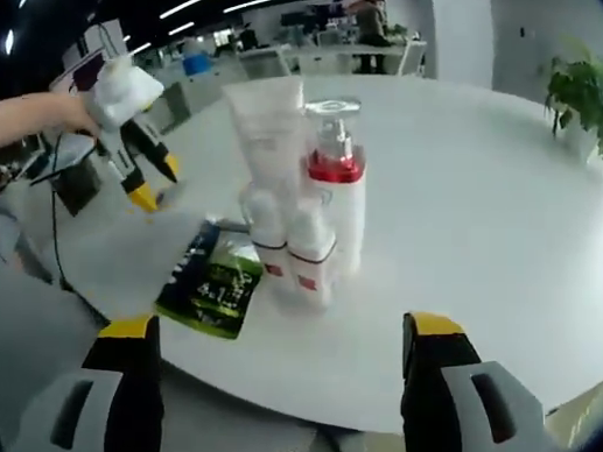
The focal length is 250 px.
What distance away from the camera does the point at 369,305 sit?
220 millimetres

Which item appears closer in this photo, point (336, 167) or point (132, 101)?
point (336, 167)

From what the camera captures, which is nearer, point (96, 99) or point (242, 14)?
point (96, 99)

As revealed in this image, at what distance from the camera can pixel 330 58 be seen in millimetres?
1963

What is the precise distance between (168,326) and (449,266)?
0.31 metres

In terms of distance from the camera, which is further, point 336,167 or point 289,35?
point 289,35

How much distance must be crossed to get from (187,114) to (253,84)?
3.71 meters

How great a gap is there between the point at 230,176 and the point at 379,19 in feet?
14.52

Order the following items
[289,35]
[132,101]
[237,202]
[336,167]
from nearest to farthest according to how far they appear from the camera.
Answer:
1. [336,167]
2. [132,101]
3. [237,202]
4. [289,35]

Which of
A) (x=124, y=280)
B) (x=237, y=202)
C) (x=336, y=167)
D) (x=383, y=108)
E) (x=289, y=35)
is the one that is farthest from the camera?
(x=289, y=35)

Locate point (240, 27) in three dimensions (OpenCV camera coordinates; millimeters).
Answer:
(-1167, -4114, 3779)

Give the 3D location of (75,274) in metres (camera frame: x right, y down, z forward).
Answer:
(-0.383, 0.093, 0.285)

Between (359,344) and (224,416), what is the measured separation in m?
0.14

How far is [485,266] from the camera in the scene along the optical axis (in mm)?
221

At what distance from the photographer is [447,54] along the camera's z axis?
1786mm

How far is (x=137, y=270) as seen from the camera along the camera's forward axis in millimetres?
283

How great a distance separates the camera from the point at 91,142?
0.44 m

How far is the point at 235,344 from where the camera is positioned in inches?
8.08

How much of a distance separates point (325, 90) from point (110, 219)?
78.8cm

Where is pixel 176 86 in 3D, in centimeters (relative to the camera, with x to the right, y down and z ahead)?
(-172.3, -194.9, 273.6)

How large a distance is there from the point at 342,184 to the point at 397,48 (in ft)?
9.80

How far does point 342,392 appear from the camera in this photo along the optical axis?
0.540 ft

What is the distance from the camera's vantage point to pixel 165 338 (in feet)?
0.69
